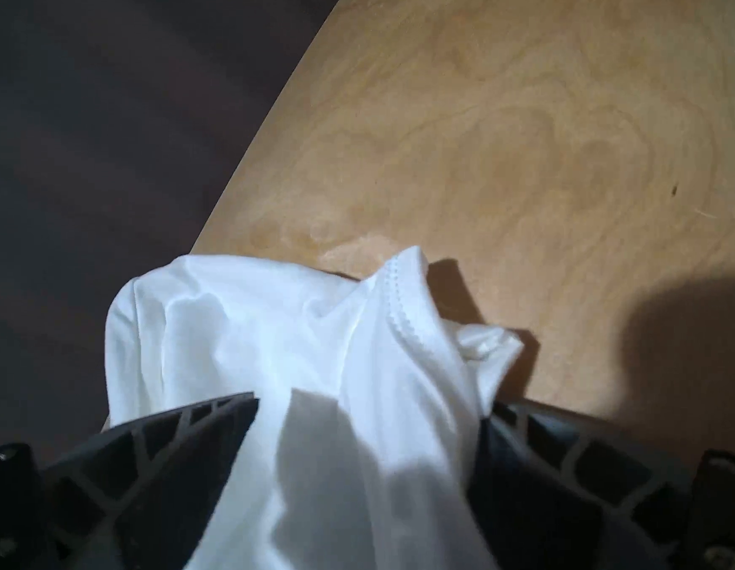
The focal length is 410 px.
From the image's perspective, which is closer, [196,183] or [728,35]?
[728,35]

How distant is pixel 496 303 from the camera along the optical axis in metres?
0.117

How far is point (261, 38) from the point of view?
70.9 centimetres

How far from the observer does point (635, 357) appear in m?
0.091

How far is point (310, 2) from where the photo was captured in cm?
74.5

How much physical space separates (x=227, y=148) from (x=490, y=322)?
0.734 meters

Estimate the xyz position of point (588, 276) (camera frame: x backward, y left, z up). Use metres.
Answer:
(-0.104, -0.058, 0.002)

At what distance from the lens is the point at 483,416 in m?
0.092

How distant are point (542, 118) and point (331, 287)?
0.294 ft

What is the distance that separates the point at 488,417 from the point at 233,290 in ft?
0.325

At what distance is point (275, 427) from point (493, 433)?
66mm

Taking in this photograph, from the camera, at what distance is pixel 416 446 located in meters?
0.086

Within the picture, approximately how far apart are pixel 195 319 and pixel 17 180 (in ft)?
2.009

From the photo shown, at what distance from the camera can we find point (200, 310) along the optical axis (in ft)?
0.492

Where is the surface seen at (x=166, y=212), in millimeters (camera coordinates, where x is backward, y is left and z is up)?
(-696, 353, 127)

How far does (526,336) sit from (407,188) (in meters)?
0.075

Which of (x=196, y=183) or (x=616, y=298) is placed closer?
(x=616, y=298)

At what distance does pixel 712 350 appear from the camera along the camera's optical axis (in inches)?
3.20

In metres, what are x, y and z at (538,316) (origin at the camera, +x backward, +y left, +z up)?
(-0.108, -0.046, -0.008)

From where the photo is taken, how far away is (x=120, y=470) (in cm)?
7.3

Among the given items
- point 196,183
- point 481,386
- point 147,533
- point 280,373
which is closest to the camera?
point 147,533

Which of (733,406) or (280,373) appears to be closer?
(733,406)

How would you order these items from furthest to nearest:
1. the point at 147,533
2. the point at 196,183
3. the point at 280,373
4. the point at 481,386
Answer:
the point at 196,183 > the point at 280,373 > the point at 481,386 > the point at 147,533
